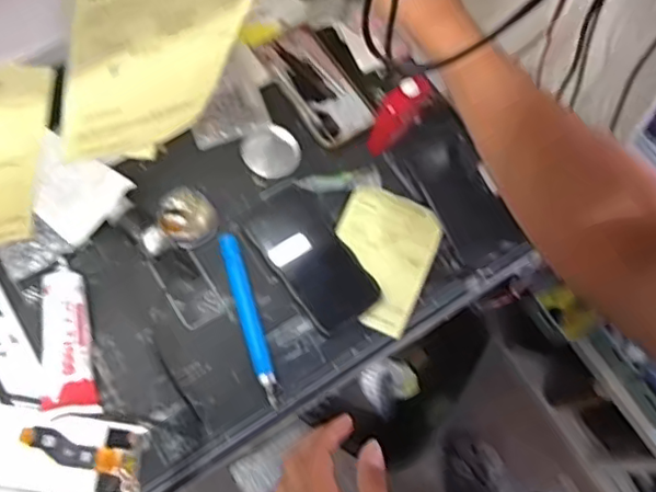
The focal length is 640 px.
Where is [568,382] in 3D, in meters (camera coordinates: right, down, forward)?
(0.481, 0.274, 1.371)

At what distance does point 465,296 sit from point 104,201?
0.401 m

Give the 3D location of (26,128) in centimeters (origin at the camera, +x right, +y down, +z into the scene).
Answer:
(-14.7, -5.7, 29.8)

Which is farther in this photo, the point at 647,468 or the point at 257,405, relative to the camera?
the point at 647,468

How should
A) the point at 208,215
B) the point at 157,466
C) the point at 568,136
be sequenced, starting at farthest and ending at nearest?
1. the point at 208,215
2. the point at 157,466
3. the point at 568,136

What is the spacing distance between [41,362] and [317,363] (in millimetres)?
279

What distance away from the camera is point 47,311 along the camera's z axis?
0.616m

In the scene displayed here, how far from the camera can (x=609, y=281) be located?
42.9cm

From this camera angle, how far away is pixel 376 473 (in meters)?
0.506

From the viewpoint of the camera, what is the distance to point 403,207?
719 millimetres

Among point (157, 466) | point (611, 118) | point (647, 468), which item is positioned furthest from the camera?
point (647, 468)

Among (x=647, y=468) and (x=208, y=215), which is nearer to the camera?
(x=208, y=215)

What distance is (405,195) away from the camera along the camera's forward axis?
73.6 centimetres

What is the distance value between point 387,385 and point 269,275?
19.66 inches

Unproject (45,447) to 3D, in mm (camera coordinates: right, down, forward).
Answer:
(-265, 188, 587)

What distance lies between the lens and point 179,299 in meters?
0.667

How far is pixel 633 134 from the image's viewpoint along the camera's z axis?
0.549 meters

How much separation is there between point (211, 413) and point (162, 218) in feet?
0.695

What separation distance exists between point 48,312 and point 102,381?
0.286ft

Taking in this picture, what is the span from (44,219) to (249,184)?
0.733ft

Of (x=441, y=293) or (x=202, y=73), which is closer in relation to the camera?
(x=202, y=73)

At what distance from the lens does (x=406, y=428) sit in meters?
1.121

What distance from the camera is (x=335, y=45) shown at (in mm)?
787
